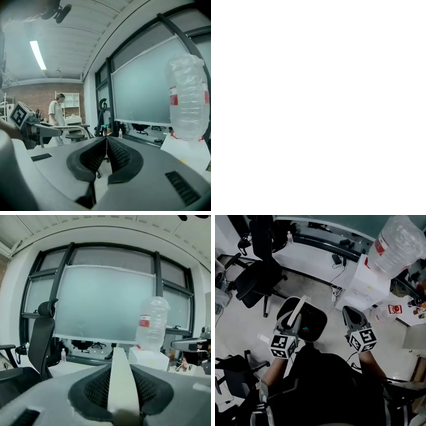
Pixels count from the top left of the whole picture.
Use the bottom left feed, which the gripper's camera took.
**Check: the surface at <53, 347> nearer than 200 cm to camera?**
yes

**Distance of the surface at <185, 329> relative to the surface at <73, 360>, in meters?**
That's roughly 2.12 m.

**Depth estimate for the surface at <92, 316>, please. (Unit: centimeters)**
Close to 118 cm.

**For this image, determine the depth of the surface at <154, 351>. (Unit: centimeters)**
About 53 cm from the camera.

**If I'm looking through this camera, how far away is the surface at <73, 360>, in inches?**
45 in or so.

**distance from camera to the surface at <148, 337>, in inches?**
Roughly 21 in.

